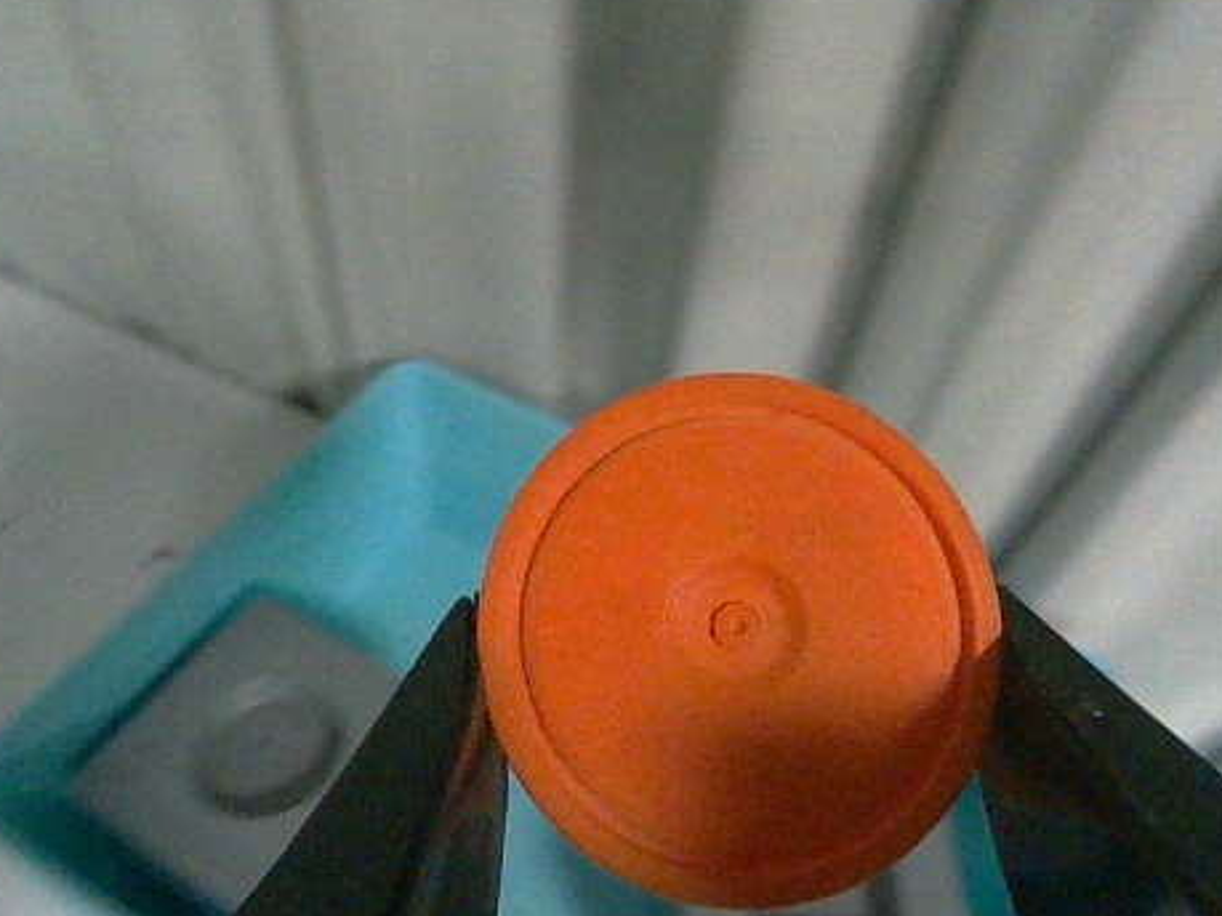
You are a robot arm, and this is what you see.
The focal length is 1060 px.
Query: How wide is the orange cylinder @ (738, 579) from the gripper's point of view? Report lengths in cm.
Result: 4.3 cm
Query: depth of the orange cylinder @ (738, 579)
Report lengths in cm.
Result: 9.0 cm
